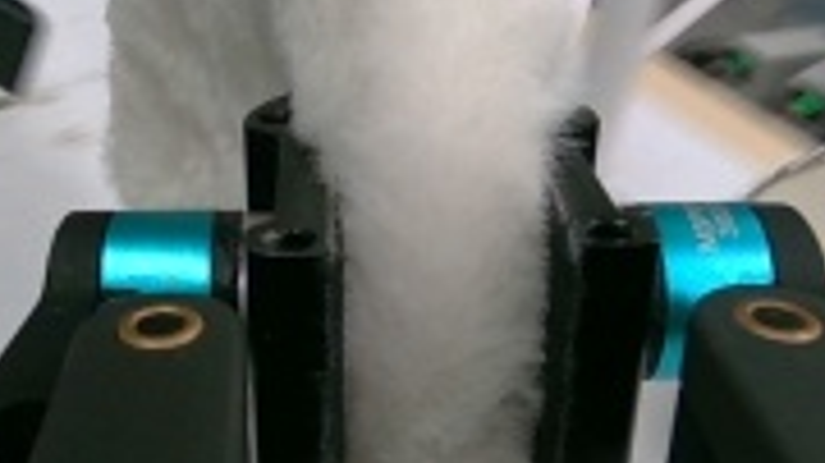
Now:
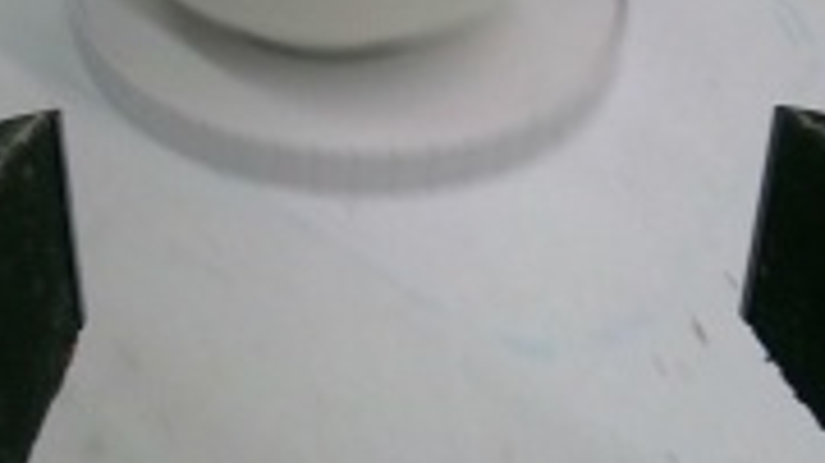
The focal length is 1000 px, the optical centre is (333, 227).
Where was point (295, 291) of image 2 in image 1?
out of view
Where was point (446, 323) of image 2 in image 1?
out of view
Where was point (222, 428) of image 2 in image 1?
out of view
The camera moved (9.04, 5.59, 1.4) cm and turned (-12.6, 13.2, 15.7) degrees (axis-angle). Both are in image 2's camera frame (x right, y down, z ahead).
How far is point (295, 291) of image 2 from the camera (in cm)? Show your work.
Same point in image 1: out of view, so can't triangulate
Depth ≈ 23.4 cm
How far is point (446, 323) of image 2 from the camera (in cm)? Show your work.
Same point in image 1: out of view, so can't triangulate
Depth ≈ 23.0 cm
